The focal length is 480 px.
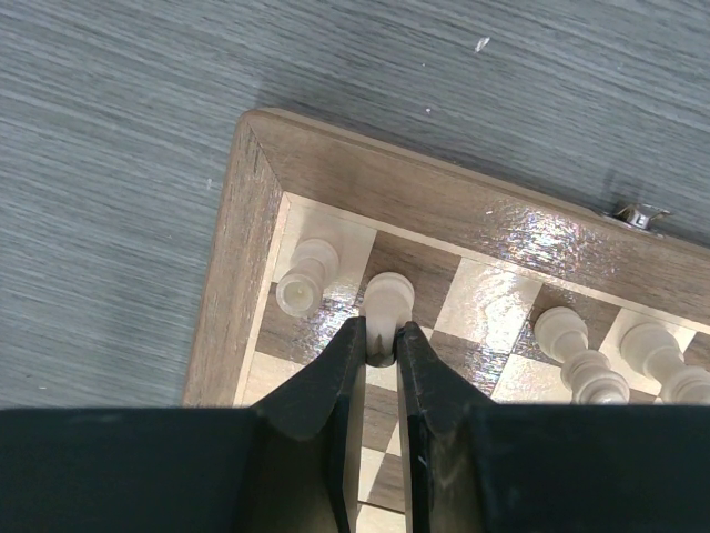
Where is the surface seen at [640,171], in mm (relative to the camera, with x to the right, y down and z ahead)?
(107, -36, 172)

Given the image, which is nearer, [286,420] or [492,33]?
[286,420]

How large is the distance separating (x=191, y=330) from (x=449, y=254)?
4.71 inches

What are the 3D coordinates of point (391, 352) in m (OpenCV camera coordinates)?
(0.011, 0.025, 0.139)

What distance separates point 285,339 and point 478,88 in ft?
0.377

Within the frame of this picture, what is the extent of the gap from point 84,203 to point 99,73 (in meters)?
0.051

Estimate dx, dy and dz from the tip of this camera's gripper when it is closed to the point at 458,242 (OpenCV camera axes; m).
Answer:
(0.028, -0.028, 0.014)

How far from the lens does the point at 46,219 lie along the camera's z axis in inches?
7.97

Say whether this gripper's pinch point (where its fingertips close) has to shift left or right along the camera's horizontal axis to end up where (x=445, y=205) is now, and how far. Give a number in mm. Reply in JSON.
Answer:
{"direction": "right", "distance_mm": 22}

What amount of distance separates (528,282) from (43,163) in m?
0.189

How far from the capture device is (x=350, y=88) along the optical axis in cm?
17.3

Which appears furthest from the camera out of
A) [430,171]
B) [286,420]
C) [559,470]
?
[430,171]

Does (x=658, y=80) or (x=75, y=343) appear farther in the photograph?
(x=75, y=343)

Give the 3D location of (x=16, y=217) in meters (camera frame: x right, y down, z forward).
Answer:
(-0.137, -0.020, 0.203)

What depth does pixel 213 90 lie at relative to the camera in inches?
7.01

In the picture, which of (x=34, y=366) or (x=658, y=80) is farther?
(x=34, y=366)

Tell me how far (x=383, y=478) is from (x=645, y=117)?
6.84 inches

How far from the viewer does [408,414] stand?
0.249 feet

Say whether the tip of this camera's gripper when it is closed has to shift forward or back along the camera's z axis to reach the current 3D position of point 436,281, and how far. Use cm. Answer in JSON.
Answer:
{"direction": "forward", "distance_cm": 1.9}

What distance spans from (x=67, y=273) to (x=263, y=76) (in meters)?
0.119

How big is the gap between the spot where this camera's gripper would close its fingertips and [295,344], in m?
0.046

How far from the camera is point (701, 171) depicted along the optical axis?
169 millimetres

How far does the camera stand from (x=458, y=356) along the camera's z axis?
0.583ft

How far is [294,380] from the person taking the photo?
9.5 centimetres

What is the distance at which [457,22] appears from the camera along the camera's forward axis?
16.2 cm

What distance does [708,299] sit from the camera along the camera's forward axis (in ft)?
0.526

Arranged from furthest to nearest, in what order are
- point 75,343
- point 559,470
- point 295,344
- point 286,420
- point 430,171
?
1. point 75,343
2. point 295,344
3. point 430,171
4. point 286,420
5. point 559,470
